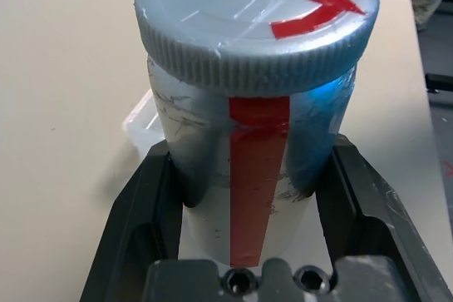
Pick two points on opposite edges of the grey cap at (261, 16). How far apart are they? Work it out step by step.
Physical span ≈ 4.8 cm
Edge pixels: (137, 16), (376, 16)
Span in the image = 376 - 137 = 239 px
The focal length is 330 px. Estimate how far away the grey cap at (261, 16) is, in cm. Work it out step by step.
Depth = focal length * physical span / span in the image = 330 * 4.8 / 239 = 6.6 cm
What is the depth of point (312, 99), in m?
0.070
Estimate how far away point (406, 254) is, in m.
0.068
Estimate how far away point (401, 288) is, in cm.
5.9
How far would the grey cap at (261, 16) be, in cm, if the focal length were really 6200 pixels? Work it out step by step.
Depth = focal length * physical span / span in the image = 6200 * 4.8 / 239 = 124.5 cm
